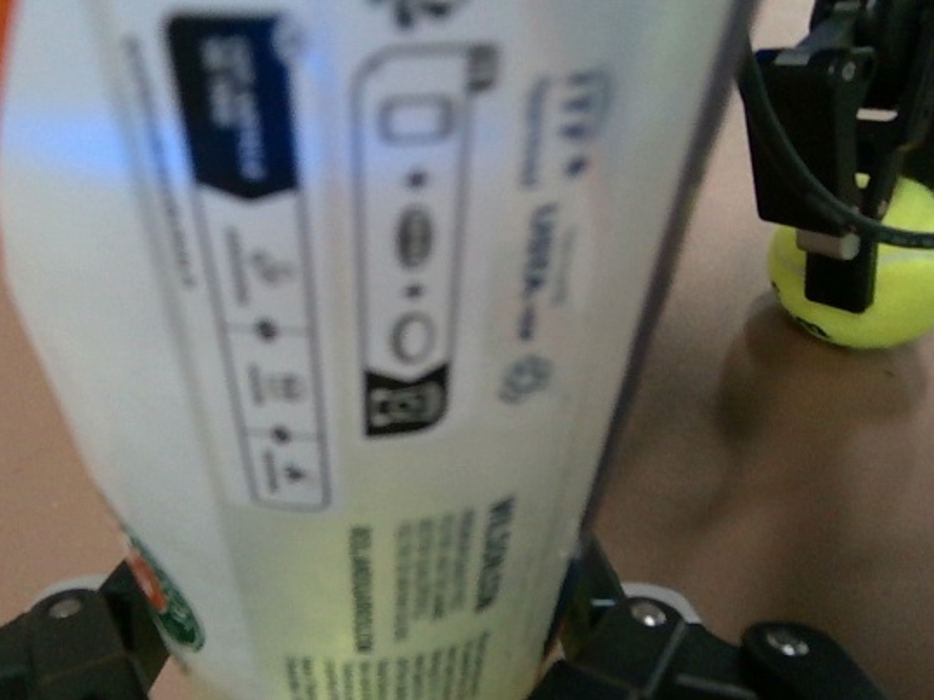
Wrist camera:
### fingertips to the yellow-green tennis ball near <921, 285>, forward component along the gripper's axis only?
81 millimeters.

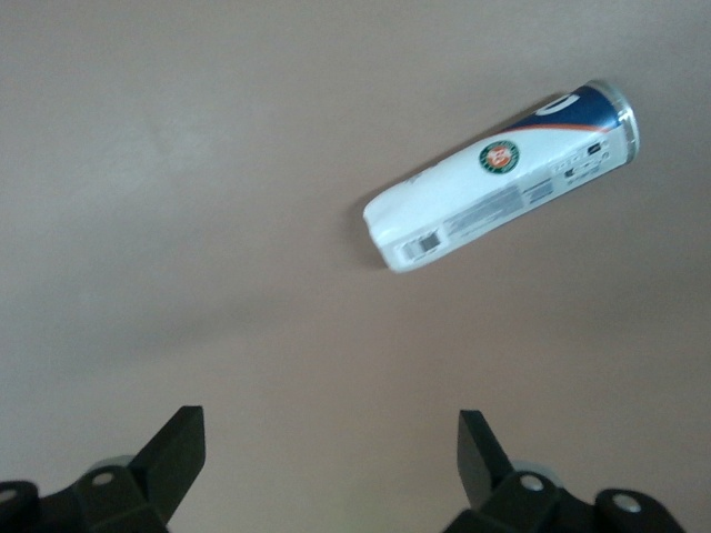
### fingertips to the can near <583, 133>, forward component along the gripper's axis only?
174 millimeters.

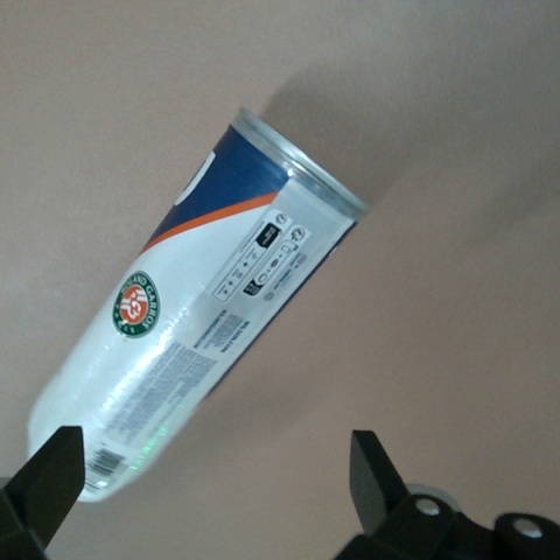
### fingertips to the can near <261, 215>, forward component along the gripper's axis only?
24 millimeters.

